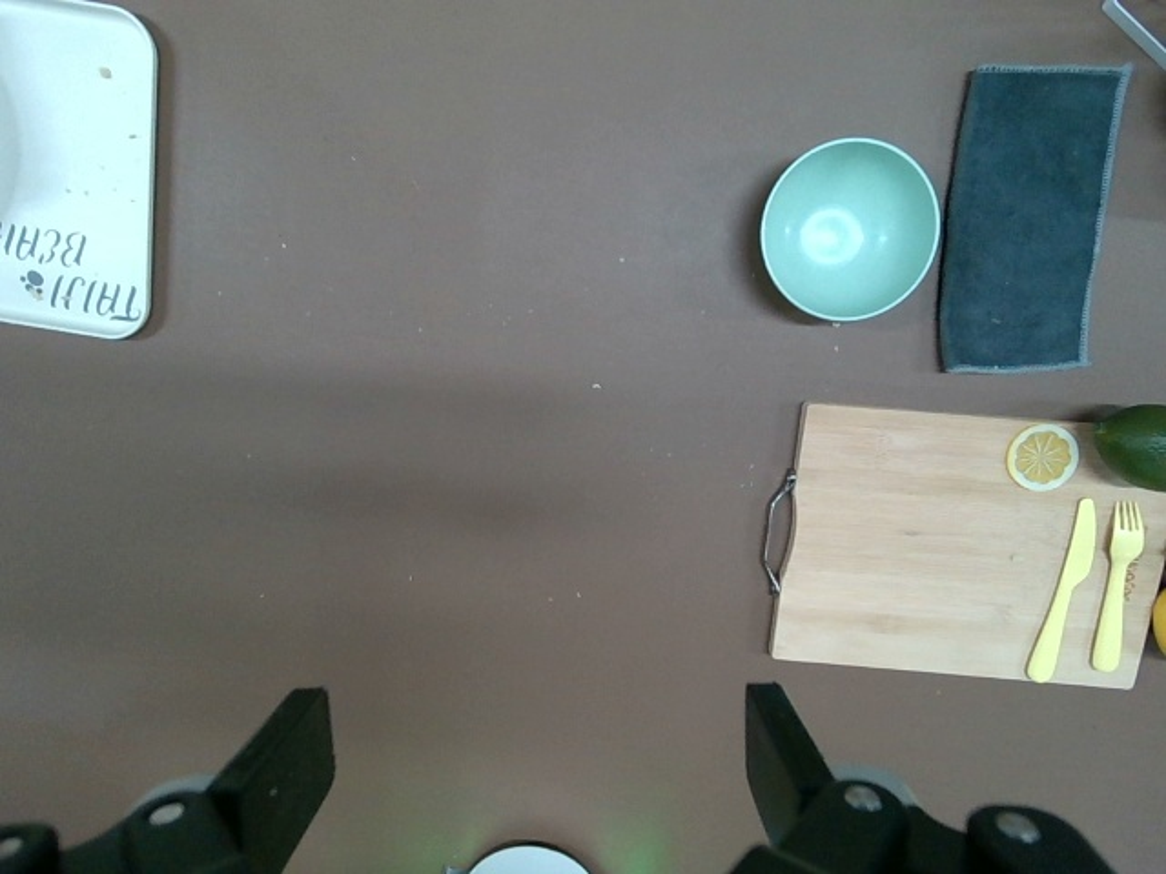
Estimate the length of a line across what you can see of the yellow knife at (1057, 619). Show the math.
Actual span: about 16.7 cm
Endpoints: (1038, 682), (1094, 505)
Span in the image = sqrt((1094 - 1038)^2 + (682 - 505)^2) = 186 px
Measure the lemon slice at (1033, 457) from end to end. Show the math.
Actual span: about 5.7 cm
Endpoints: (1008, 457), (1077, 457)
Span in the image = 1077 - 1008 = 69 px
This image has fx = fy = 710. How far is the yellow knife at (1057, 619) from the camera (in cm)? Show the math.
Depth = focal length * actual span / span in the image = 710 * 16.7 / 186 = 63.7 cm
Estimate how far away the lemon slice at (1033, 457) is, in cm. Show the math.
Depth = focal length * actual span / span in the image = 710 * 5.7 / 69 = 58.7 cm
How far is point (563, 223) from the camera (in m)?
0.584
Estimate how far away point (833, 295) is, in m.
0.564
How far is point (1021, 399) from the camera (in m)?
0.594
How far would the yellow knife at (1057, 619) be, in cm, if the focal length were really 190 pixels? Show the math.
Depth = focal length * actual span / span in the image = 190 * 16.7 / 186 = 17.1 cm
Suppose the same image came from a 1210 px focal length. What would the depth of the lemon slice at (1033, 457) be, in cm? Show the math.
Depth = focal length * actual span / span in the image = 1210 * 5.7 / 69 = 100.0 cm
